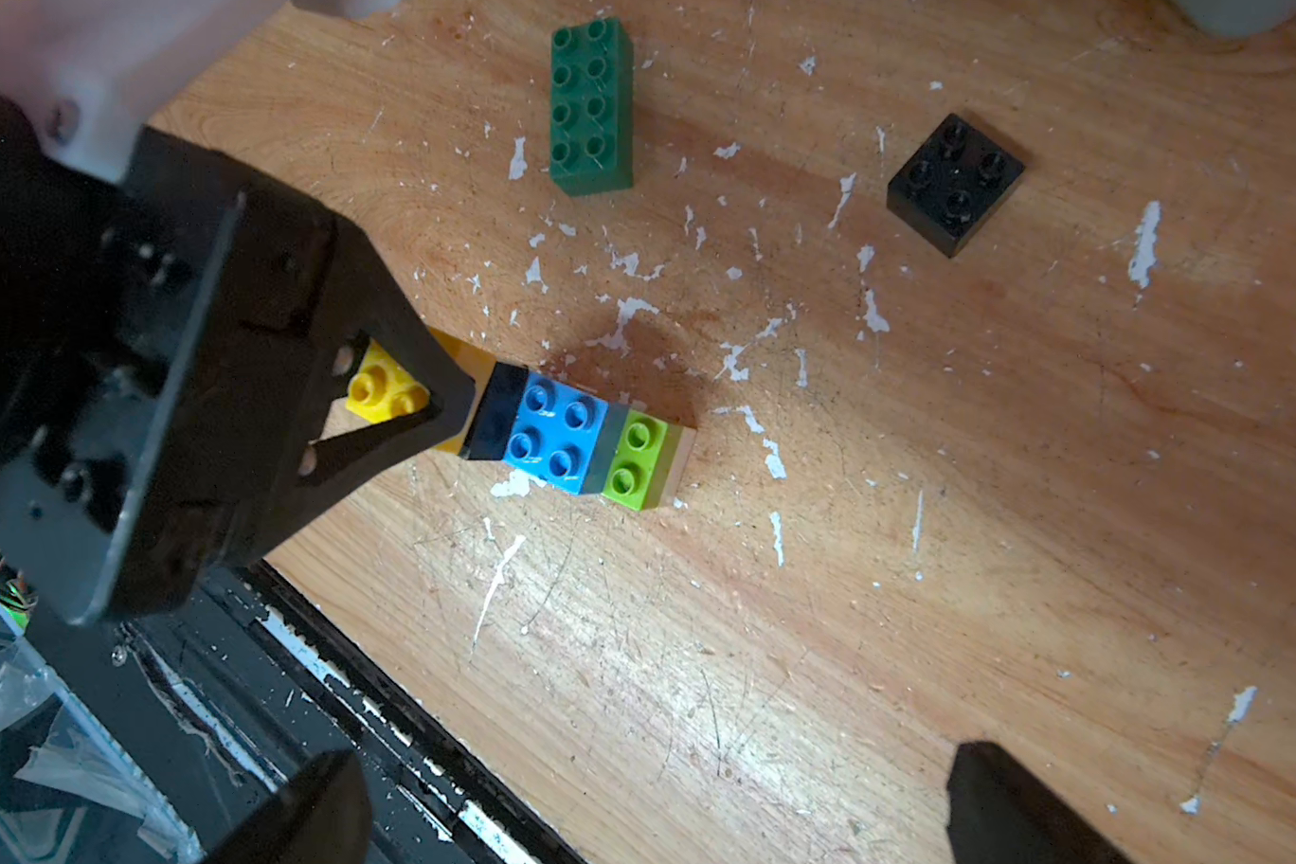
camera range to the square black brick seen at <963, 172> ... 221 mm
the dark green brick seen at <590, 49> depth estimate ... 276 mm
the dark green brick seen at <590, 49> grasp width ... 35 mm
